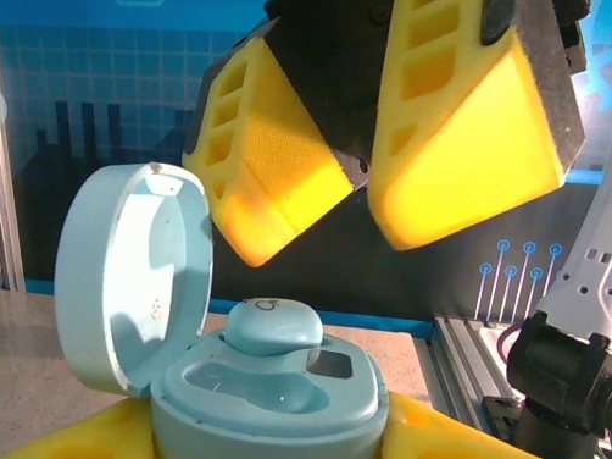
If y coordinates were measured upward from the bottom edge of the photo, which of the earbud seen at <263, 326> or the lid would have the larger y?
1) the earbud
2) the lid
2
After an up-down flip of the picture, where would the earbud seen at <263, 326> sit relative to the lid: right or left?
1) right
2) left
1
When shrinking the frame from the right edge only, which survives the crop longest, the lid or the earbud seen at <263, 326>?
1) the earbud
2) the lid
2
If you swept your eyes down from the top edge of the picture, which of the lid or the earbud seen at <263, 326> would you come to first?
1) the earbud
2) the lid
2
